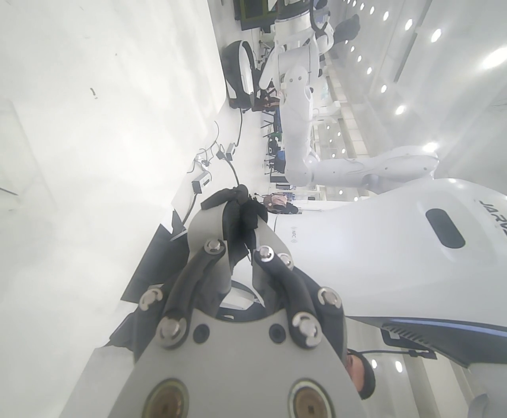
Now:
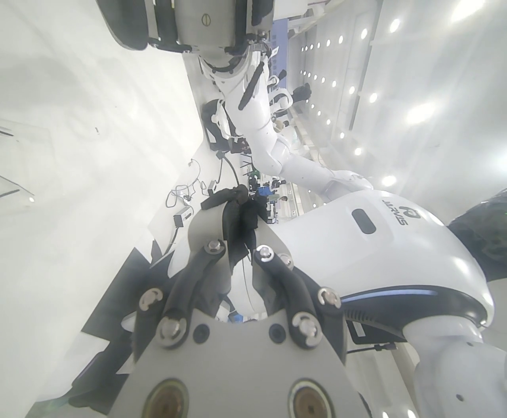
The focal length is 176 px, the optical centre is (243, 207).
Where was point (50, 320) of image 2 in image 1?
[68, 333]
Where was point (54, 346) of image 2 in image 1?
[77, 356]
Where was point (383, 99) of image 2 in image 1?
[447, 38]
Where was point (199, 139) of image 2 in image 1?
[220, 98]
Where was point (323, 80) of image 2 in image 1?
[371, 11]
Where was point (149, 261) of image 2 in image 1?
[171, 232]
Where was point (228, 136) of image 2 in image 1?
[250, 90]
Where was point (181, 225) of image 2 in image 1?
[200, 191]
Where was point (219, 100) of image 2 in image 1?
[242, 42]
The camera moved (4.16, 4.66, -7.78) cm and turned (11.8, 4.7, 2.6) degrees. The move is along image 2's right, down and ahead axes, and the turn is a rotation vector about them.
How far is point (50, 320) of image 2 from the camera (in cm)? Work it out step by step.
In image 1: (68, 333)
Lens distortion: small
Without the rotation = (68, 333) rotated by (-11.8, -4.7, -2.6) degrees = (0, 430)
Parallax in y = 430 − 320 = 110 px
Pixels from centre = 430 − 207 = 223 px
Depth = (focal length × move down − pixels from centre × move ahead) ÷ parallax = (176 × 4.66 − 223 × (-7.78)) ÷ 110 = (820.16 − (-1734.94)) ÷ 110 = 2555.1 ÷ 110 = 23.2 cm
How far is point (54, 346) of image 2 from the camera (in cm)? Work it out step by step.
In image 1: (77, 356)
Lens distortion: small
Without the rotation = (77, 356) rotated by (-11.8, -4.7, -2.6) degrees = (7, 467)
Parallax in y = 467 − 346 = 121 px
Pixels from centre = 467 − 207 = 260 px
Depth = (focal length × move down − pixels from centre × move ahead) ÷ parallax = (176 × 4.66 − 260 × (-7.78)) ÷ 121 = (820.16 − (-2022.8)) ÷ 121 = 2842.96 ÷ 121 = 23.5 cm
